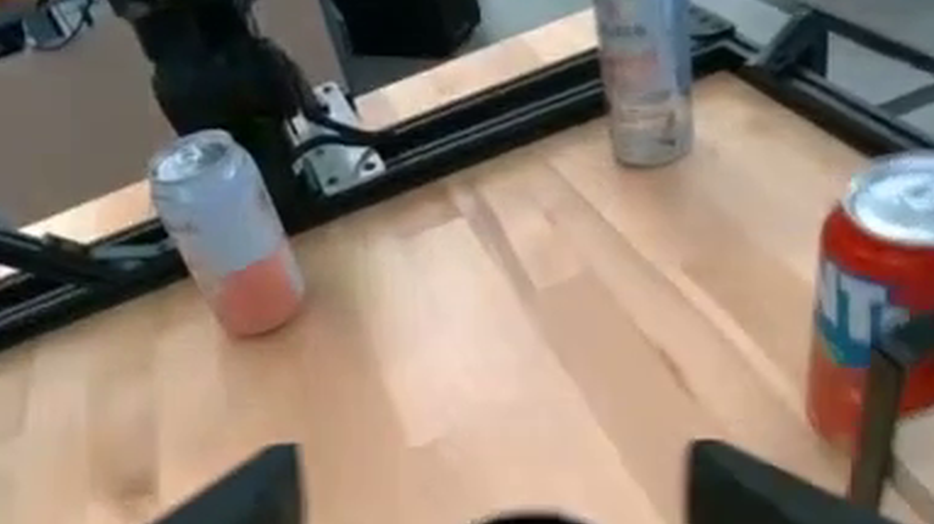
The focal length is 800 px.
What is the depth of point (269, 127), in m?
0.56
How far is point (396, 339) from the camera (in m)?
0.49
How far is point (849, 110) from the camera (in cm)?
51.2
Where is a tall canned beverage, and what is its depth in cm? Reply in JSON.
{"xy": [652, 74], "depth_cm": 50.4}
